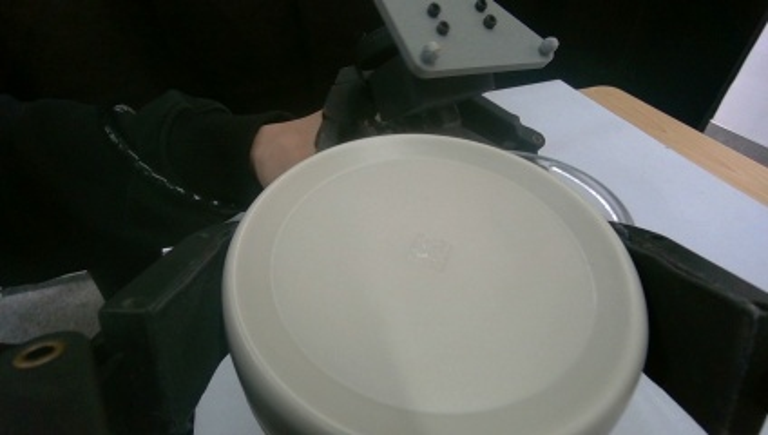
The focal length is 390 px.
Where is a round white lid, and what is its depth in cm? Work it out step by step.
Location: (435, 303)
Edges: (225, 284), (638, 284)
Size in pixels = 638 - 225 = 413 px
Real size ~ 7.5 cm
Depth = focal length * real size / size in pixels = 390 * 7.5 / 413 = 7.1 cm
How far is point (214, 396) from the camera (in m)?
0.250
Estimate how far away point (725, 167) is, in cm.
41.2
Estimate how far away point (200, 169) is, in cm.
24.6
